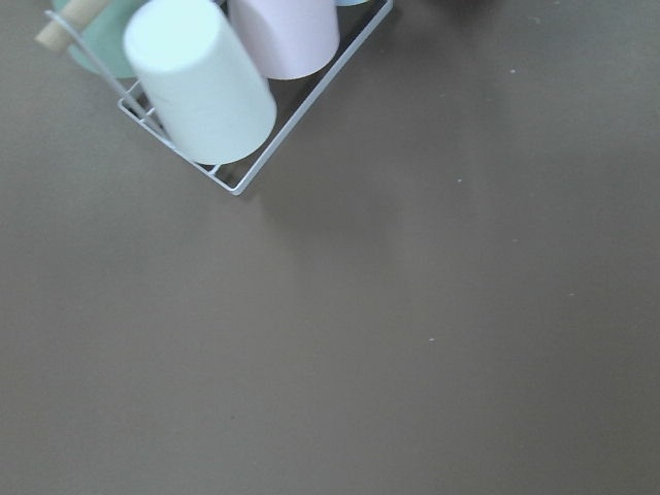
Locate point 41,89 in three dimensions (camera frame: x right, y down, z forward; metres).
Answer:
(-0.266, -0.149, 0.440)

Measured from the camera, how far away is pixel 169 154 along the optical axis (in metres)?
0.422

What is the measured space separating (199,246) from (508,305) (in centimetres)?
25.9

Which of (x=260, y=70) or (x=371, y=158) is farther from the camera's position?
(x=371, y=158)

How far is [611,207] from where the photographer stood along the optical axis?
39.3 cm

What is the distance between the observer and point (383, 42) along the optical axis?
42.9 centimetres

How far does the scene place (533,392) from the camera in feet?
1.221

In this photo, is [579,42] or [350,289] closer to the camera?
[350,289]

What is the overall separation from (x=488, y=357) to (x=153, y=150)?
1.092 feet

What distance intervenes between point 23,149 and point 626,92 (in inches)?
20.99

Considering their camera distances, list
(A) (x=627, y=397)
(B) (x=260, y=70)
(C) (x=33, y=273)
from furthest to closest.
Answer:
(C) (x=33, y=273) → (A) (x=627, y=397) → (B) (x=260, y=70)

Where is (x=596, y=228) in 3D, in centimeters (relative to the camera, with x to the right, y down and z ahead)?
(21.7, -1.8, 39.1)

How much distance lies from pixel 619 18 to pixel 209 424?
49.4cm

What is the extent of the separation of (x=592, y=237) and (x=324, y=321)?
0.228m

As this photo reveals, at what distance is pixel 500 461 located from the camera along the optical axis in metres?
0.365

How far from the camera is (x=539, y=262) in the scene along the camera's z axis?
389 millimetres

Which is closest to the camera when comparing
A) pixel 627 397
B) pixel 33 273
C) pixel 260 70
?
pixel 260 70

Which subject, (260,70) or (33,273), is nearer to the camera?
(260,70)

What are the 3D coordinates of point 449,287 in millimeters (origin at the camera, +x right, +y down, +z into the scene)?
(96, 30, 389)

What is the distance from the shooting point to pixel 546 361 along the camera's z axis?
1.232ft

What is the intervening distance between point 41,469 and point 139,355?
0.387ft

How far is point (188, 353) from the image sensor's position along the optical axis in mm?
392

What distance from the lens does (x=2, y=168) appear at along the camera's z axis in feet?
1.407
